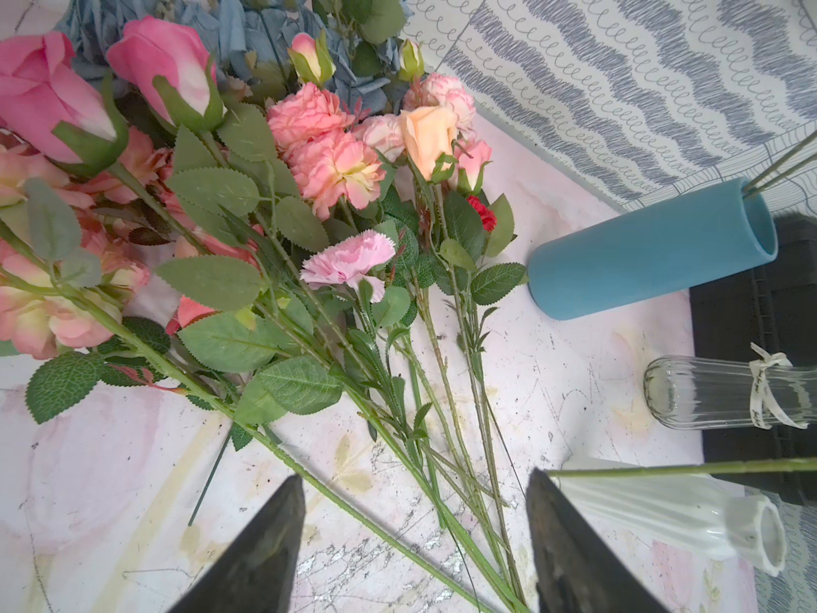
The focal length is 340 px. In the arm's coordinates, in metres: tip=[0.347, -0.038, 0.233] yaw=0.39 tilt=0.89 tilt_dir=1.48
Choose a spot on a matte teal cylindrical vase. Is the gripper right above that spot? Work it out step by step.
Matte teal cylindrical vase: at (649, 260)
Where the gripper would land: (283, 436)
Offset right in the picture ≈ 0.289 m
Offset up in the picture ≈ 0.146 m
Picture right, in the arm's axes = (cos(yaw), sin(yaw)) = (cos(0.39), sin(0.39)) = (0.925, 0.380)
Picture up, in the arm's axes = (-sin(yaw), cos(yaw)) = (-0.380, 0.925)
Move = offset right · picture right + offset up · picture up = 0.289 · (0.925, 0.380) + 0.146 · (-0.380, 0.925) = (0.212, 0.245) m
Goal = tip + move = (0.347, -0.038) + (0.212, 0.245) = (0.559, 0.207) m
Distance to move = √(0.212² + 0.245²) = 0.324 m
Lined up (within 0.02 m)? 0.324 ≥ 0.02, so no
